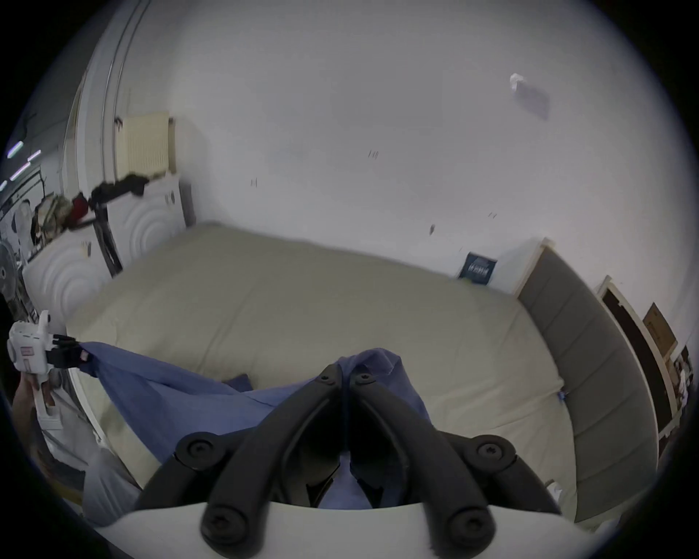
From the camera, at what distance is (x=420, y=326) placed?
0.637 m

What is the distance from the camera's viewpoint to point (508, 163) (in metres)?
0.648

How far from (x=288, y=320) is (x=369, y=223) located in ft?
2.038

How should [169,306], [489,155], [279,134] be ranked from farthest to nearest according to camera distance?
[279,134] > [489,155] > [169,306]

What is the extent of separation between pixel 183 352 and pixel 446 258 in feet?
3.746

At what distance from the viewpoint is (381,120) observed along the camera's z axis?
711 millimetres

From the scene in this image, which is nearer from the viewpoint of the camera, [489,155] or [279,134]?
[489,155]

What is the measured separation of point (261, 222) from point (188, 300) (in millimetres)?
683

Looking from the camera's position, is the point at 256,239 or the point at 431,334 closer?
the point at 431,334

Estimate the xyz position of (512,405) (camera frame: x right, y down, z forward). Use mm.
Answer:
(452, 348, 385)

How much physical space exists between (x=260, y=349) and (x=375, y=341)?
12.64 inches

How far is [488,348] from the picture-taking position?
1.841 feet

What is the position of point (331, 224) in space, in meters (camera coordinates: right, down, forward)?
(-0.091, -0.287, 1.032)

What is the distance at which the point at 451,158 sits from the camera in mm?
723

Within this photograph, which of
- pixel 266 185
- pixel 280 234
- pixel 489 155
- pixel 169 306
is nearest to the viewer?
pixel 169 306

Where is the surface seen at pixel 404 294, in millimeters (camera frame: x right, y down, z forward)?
(211, 55, 774)

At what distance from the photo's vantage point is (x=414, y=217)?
914mm

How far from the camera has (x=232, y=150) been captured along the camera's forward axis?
91.7 cm

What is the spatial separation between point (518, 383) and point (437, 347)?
0.304 meters

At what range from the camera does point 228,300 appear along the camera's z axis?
621mm

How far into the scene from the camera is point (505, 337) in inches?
23.50

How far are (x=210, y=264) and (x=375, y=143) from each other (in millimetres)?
897
